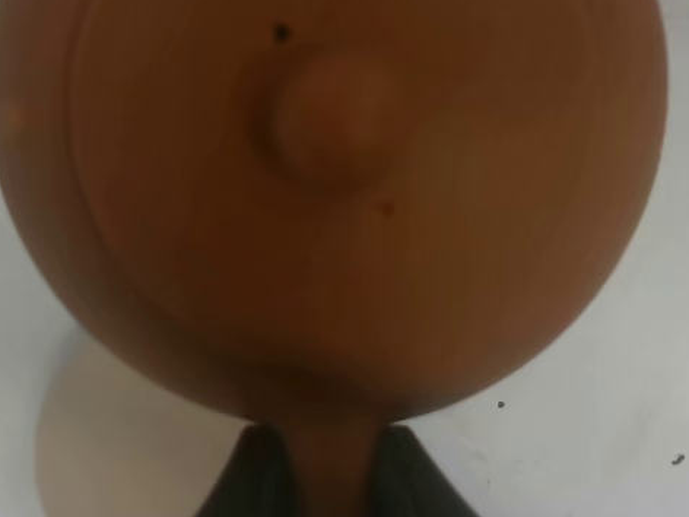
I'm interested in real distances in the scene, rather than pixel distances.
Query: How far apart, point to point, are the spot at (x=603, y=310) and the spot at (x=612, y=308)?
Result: 0.3 centimeters
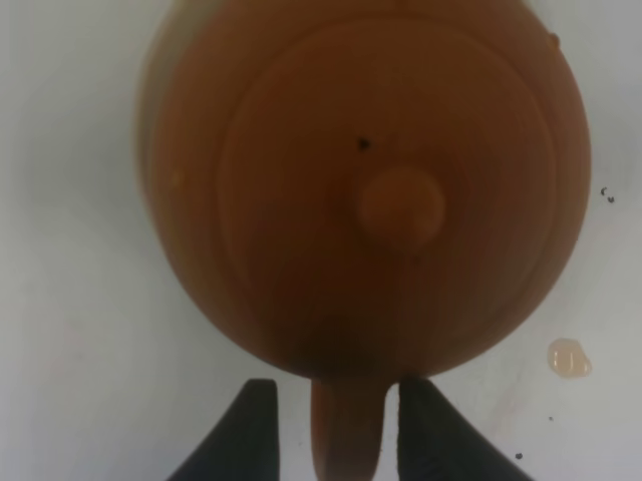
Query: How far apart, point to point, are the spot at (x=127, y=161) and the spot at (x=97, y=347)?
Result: 6.2 centimeters
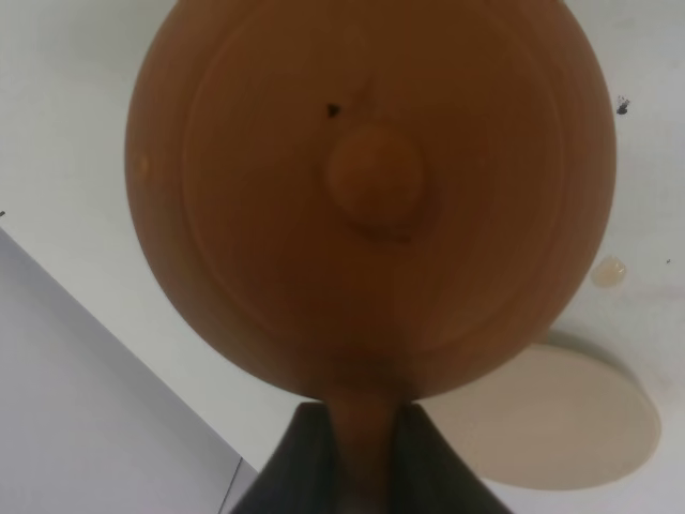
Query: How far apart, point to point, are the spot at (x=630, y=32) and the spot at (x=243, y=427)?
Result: 24.8 centimeters
